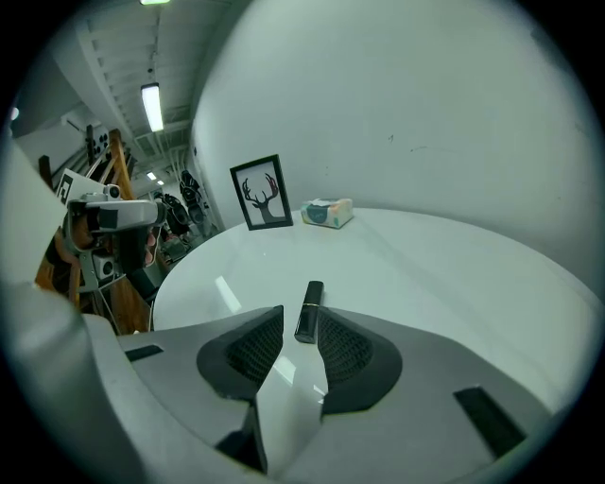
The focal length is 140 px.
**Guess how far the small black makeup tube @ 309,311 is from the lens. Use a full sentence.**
The distance between the lens and the small black makeup tube @ 309,311 is 0.146 m.

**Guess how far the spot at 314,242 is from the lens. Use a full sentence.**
The distance between the lens and the spot at 314,242 is 0.317 m.

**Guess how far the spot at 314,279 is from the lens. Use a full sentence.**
The distance between the lens and the spot at 314,279 is 0.216 m.

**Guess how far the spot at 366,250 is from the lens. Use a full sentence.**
The distance between the lens and the spot at 366,250 is 0.254 m.

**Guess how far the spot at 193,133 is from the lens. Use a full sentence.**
The distance between the lens and the spot at 193,133 is 1.879 m.

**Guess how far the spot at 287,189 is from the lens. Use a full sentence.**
The distance between the lens and the spot at 287,189 is 0.726 m.

